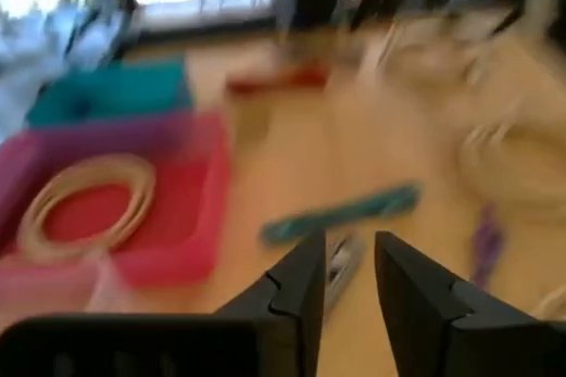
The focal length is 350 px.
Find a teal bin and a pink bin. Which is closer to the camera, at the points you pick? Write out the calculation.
Teal bin: at (121, 90), depth ≈ 51.8 cm
Pink bin: at (166, 255), depth ≈ 28.7 cm
Depths: 28.7 < 51.8
Closer: pink bin
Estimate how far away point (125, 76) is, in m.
0.503
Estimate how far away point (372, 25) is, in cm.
64.6
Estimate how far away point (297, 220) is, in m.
0.356
